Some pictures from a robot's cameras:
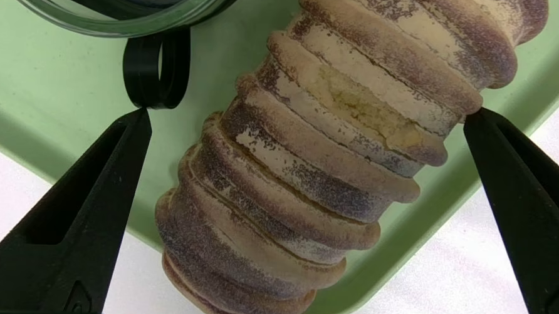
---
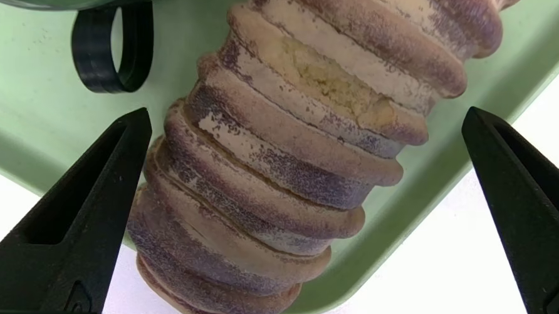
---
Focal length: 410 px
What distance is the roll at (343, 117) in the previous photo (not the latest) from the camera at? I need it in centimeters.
11.2 cm
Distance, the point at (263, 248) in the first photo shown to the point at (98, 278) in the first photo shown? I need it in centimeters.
5.3 cm
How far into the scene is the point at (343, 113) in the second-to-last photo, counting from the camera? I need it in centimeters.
11.2 cm
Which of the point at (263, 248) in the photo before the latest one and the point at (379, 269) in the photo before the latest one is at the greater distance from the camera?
The point at (379, 269) in the photo before the latest one
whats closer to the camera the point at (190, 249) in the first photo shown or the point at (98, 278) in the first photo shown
The point at (98, 278) in the first photo shown
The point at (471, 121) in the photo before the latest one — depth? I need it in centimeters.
12.2 cm
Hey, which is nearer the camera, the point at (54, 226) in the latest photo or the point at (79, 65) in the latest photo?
The point at (54, 226) in the latest photo
